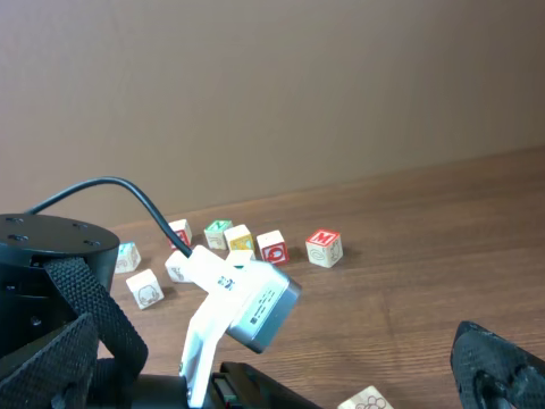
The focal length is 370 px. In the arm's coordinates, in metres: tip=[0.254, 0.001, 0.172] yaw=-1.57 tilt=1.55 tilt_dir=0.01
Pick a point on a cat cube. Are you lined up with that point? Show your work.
Cat cube: at (325, 249)
Spot straight below the gripper: below the image
Offset right in the image ≈ 0.022 m
Offset up in the image ≈ 0.285 m
Image right, in the arm's axes = (cos(yaw), sin(yaw)) = (cos(-1.57), sin(-1.57)) = (0.001, -1.000)
Image up, in the arm's axes = (-sin(yaw), cos(yaw)) = (1.000, 0.001)
Move = offset right × image right + offset up × image up = 0.022 × (0.001, -1.000) + 0.285 × (1.000, 0.001) = (0.285, -0.022) m
Target = tip + move = (0.254, 0.001) + (0.285, -0.022) = (0.539, -0.021) m
Distance to move = √(0.285² + (-0.022)²) = 0.286 m
Lined up (within 0.02 m)? 0.286 ≥ 0.02, so no
